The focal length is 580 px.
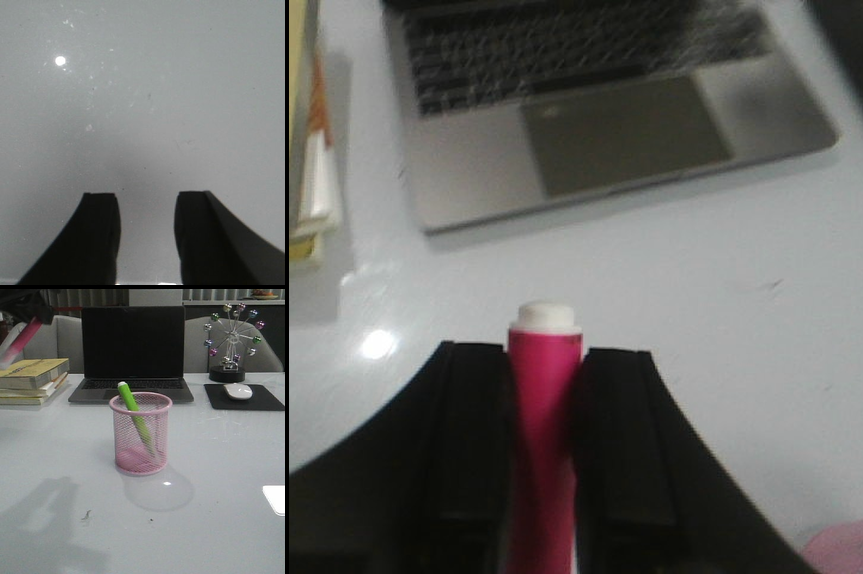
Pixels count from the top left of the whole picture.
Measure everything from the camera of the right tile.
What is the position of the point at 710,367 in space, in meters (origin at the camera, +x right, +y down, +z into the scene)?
(0.078, 0.047, 0.350)

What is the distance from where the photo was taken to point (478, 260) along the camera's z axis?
37.1cm

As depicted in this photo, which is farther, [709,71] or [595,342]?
[709,71]

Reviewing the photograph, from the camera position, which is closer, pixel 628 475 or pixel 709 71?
pixel 628 475

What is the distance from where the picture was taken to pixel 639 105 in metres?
0.43

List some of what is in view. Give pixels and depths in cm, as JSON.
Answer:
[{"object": "pink highlighter", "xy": [545, 406], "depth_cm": 11.1}]

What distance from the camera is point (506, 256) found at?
1.225ft

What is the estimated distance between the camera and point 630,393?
0.332 ft

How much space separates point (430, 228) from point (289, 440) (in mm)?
145

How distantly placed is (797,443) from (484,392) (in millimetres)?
280

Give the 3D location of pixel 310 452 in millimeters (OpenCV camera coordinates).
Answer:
(-139, 87, 308)

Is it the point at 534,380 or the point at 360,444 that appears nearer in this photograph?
the point at 360,444

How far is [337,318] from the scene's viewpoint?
34.4 centimetres

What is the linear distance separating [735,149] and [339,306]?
28.6cm

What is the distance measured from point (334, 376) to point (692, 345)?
8.16 inches

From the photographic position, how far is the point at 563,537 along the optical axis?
11.6cm

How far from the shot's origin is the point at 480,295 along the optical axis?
359mm

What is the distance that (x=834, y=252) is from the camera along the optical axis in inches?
15.60
